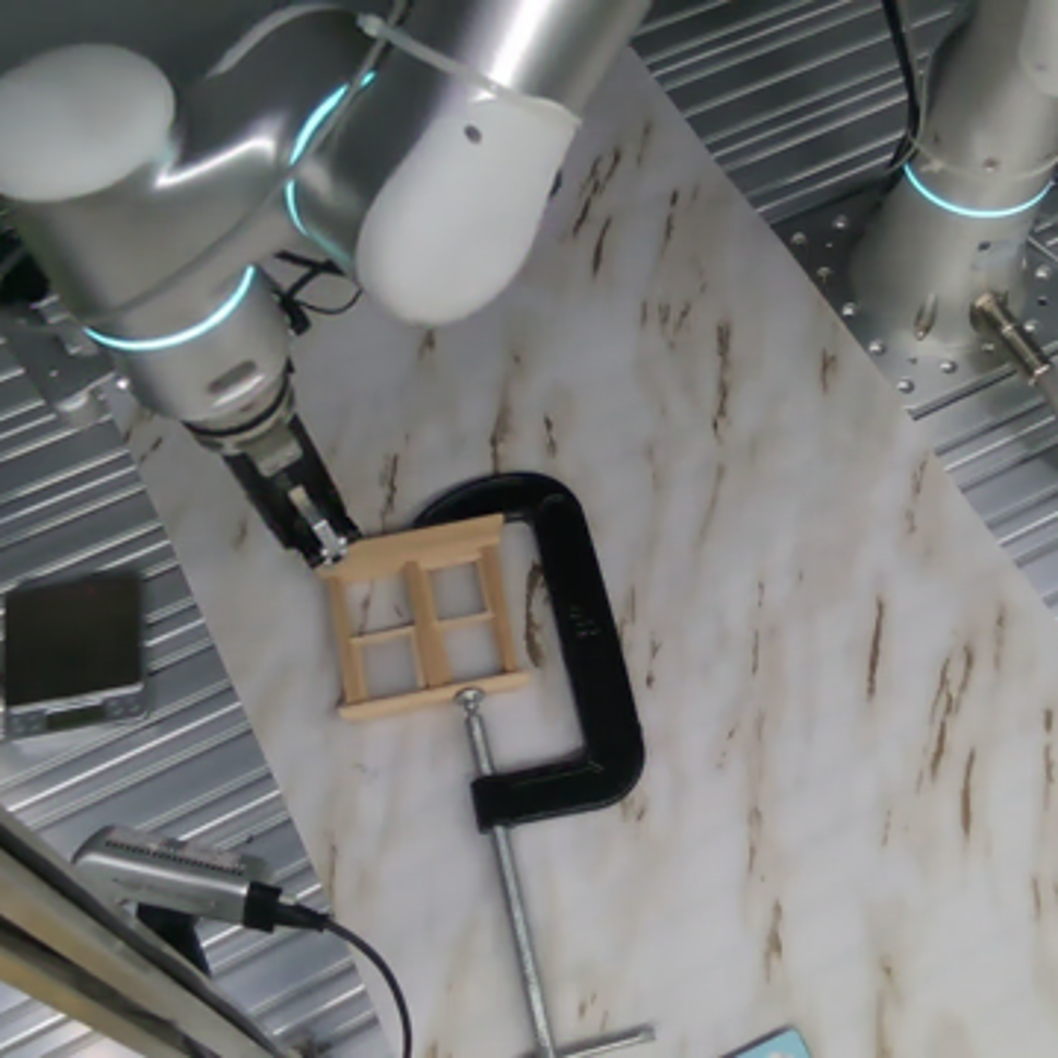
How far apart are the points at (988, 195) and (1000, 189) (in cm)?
1.0
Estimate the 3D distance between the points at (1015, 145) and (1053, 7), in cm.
14.2
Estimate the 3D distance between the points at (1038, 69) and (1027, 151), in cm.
8.7
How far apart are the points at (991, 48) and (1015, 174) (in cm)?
11.8
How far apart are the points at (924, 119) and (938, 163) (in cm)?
3.5
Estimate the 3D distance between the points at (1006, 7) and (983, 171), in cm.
15.0
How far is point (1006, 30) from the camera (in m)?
0.925
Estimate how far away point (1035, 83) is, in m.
0.953
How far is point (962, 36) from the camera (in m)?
0.972
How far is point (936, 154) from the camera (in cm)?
104.8
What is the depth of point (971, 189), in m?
1.055
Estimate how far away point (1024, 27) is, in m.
0.907
